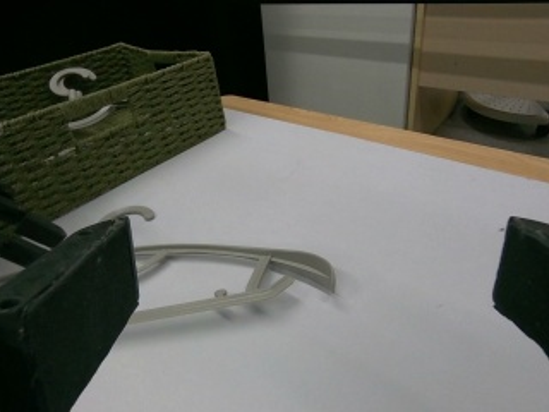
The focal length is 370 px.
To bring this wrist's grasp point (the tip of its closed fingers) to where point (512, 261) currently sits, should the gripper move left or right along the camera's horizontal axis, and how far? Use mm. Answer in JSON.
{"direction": "right", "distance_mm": 47}

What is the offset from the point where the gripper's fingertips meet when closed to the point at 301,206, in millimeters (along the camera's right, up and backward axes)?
(18, 8, -292)

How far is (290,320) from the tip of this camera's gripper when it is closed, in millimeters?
190

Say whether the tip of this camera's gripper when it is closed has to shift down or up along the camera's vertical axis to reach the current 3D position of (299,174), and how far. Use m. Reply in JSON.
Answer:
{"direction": "up", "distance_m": 0.048}

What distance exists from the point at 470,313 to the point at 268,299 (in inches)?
6.04

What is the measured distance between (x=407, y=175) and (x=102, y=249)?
0.400 m

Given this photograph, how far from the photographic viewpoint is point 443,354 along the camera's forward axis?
9.72 inches

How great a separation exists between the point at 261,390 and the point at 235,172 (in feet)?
0.961

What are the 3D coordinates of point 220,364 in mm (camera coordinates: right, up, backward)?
(-38, -112, -261)

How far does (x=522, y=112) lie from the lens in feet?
5.140

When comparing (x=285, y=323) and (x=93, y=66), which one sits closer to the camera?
(x=285, y=323)

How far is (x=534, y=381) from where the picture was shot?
0.740 ft

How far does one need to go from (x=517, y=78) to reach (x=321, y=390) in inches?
52.49

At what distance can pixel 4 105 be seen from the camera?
579 mm

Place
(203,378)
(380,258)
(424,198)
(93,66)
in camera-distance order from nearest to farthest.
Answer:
(203,378)
(380,258)
(424,198)
(93,66)

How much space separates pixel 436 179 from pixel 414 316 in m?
0.197

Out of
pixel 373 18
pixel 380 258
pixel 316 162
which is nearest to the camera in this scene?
pixel 380 258

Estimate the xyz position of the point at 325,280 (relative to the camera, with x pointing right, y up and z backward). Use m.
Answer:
(0.042, -0.062, -0.310)

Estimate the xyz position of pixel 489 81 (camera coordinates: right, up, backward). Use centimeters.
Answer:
(73.3, 42.3, -124.8)

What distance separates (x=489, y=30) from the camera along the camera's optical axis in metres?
1.175

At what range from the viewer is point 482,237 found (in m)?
0.332

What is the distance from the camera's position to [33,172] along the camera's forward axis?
0.413 meters

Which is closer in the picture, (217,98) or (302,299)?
(302,299)

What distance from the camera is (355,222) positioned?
37.1cm

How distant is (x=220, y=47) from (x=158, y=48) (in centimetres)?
27.8

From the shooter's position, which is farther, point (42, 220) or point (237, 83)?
point (237, 83)

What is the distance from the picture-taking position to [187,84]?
1.726ft
